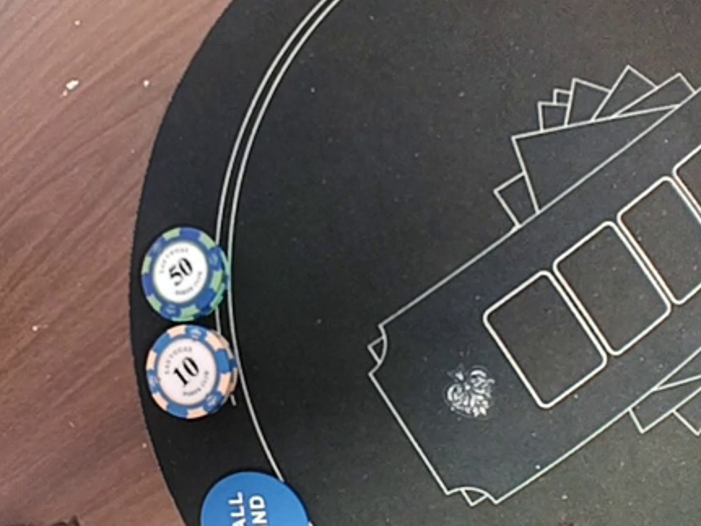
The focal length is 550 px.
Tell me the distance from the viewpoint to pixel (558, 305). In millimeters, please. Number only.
208
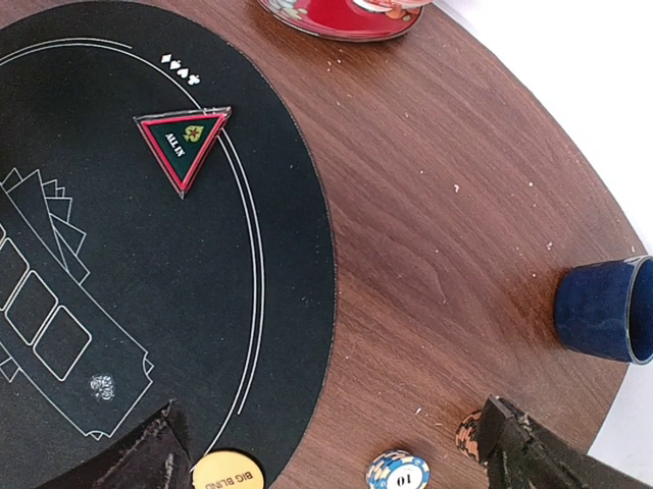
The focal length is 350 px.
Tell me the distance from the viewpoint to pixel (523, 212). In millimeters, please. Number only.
270
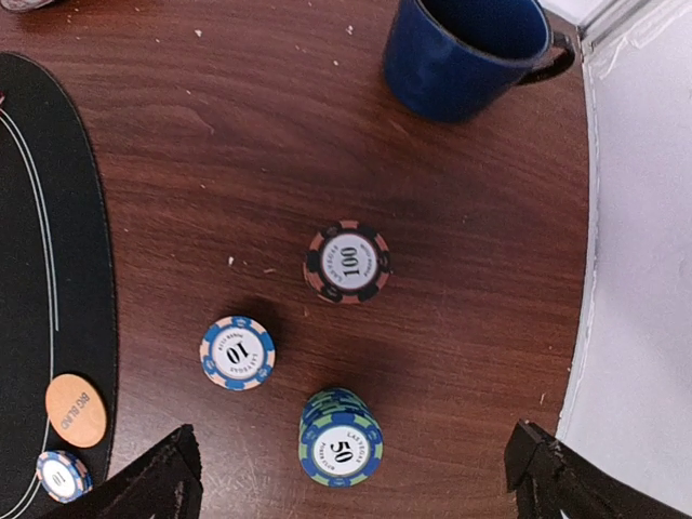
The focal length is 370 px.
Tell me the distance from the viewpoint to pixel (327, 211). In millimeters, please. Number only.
217
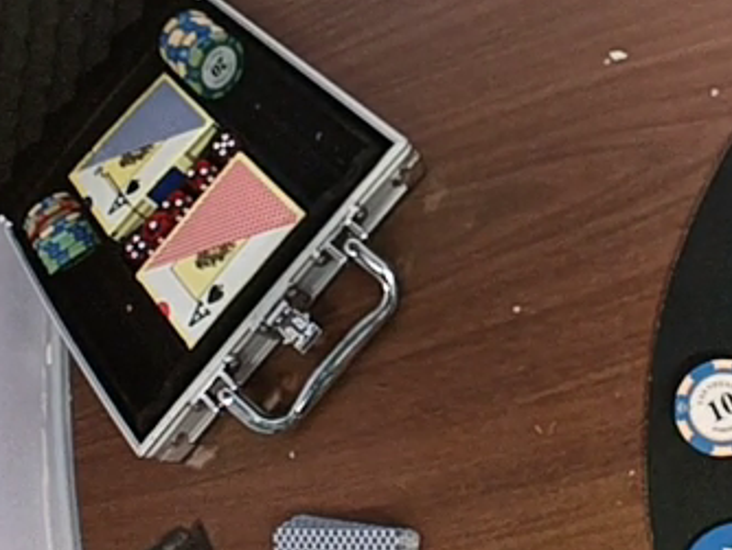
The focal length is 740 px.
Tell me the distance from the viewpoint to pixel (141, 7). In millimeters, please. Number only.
443
